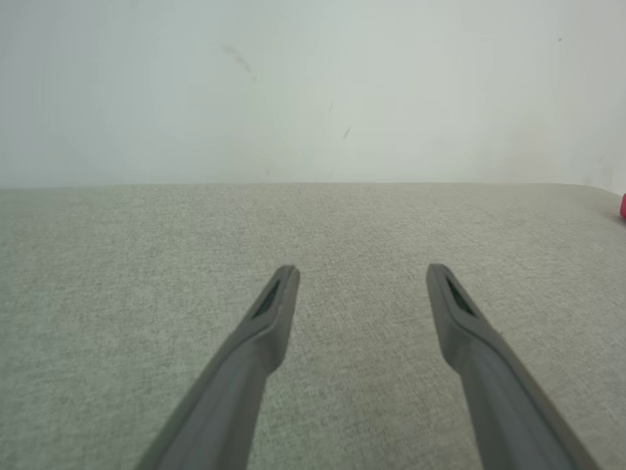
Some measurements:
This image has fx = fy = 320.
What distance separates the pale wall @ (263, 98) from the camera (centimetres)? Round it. 45 cm.
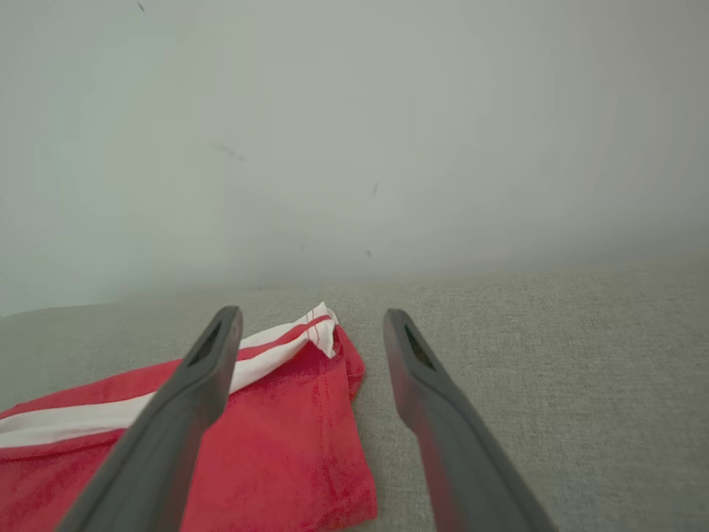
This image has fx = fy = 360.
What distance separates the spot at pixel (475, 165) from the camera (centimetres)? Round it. 41 cm.
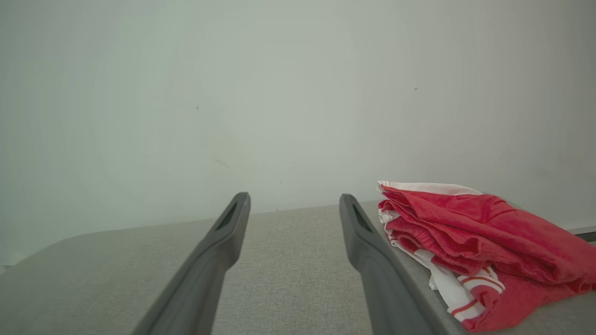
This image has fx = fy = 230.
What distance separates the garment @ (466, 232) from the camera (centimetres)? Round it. 24 cm.
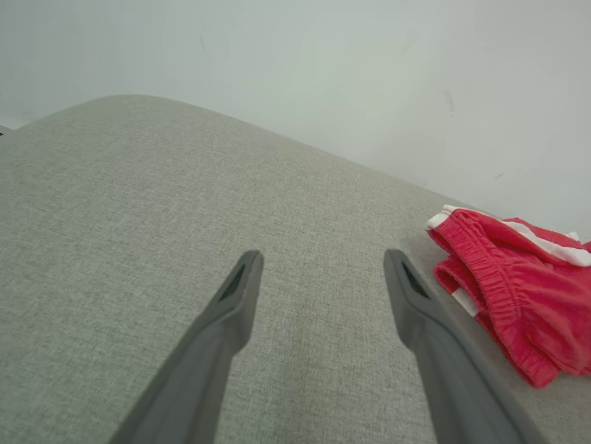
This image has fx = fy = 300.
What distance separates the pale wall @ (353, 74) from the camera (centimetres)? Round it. 51 cm.
